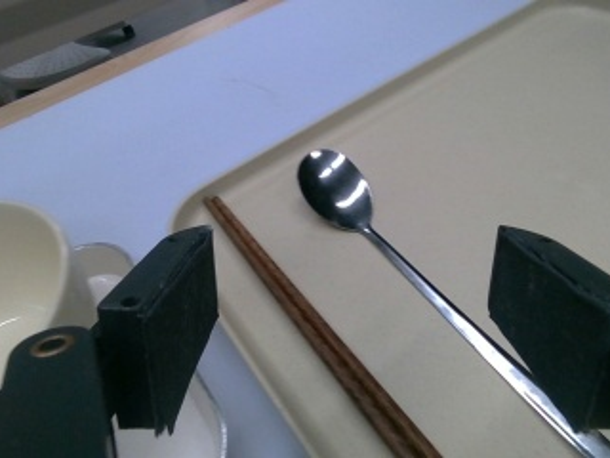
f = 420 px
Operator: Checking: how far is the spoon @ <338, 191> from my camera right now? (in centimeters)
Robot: 21.6cm
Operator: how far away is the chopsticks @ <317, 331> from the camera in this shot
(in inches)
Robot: 7.0in
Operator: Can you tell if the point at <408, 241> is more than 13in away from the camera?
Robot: no
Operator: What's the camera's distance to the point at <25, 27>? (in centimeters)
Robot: 113.9cm
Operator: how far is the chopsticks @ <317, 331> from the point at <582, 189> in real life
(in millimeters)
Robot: 157mm
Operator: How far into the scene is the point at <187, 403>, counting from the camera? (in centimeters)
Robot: 17.1cm
